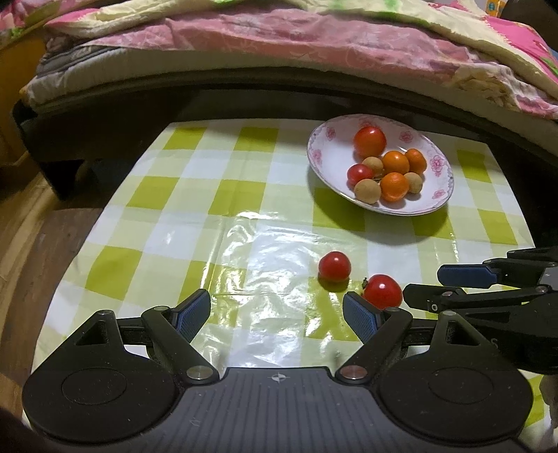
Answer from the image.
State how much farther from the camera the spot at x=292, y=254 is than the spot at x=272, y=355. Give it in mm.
55 millimeters
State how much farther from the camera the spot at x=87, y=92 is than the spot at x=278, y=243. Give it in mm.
113 millimeters
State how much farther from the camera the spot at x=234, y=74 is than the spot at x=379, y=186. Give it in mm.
68 millimeters
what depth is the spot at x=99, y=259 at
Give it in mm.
233 millimeters
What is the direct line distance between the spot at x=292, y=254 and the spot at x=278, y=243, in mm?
18 millimeters
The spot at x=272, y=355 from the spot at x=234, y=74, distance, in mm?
369 millimeters
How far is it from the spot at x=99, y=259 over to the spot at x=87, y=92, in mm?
399 millimeters
